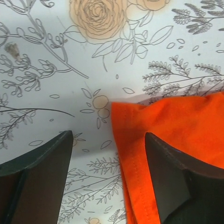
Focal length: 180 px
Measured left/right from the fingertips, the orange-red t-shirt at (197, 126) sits 0.079 meters right.
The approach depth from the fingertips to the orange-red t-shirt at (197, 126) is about 0.013 meters.
